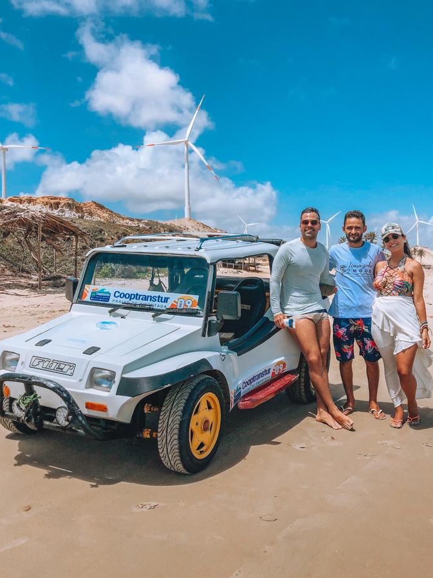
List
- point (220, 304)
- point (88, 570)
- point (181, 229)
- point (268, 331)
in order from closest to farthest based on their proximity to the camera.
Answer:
1. point (88, 570)
2. point (220, 304)
3. point (268, 331)
4. point (181, 229)

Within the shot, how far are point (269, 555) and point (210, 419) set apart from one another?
4.26ft

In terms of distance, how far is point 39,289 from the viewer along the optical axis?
16503mm

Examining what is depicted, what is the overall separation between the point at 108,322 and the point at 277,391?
178cm

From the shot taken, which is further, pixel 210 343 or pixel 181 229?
pixel 181 229

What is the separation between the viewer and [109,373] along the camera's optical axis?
3635 millimetres

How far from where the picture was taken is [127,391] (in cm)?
353

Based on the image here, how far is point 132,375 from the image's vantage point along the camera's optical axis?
3.59 meters

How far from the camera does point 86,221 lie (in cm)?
3650

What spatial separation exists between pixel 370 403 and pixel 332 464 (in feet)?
4.70

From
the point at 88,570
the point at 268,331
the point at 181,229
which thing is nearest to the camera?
the point at 88,570

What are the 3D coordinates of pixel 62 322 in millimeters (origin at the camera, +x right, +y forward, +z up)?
(-1361, 4535, -293)

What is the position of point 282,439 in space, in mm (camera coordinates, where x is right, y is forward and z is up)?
(614, 4713, -1384)

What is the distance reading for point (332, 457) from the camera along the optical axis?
14.1 feet

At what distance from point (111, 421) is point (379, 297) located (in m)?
2.77

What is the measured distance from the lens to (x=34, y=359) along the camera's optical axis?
3920mm

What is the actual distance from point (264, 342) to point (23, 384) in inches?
86.4

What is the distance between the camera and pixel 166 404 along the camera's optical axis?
12.5ft

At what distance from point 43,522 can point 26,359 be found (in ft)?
3.92

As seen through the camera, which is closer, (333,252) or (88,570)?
(88,570)

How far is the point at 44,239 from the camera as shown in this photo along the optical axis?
20.4m

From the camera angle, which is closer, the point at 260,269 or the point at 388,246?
the point at 388,246

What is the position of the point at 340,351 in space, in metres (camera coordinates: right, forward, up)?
(1.29, 5.27, -0.65)
